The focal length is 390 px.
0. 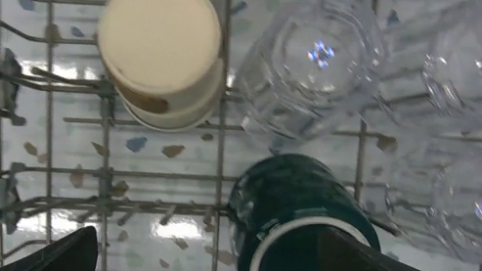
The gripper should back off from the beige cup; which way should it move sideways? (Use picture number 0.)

right

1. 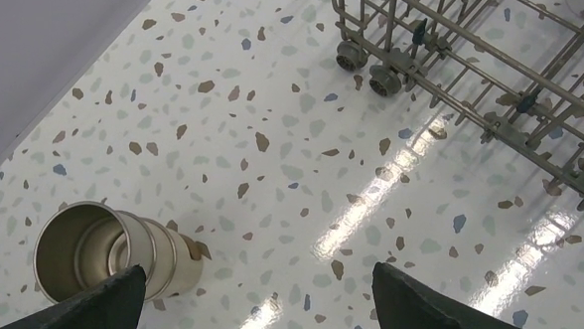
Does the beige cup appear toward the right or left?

left

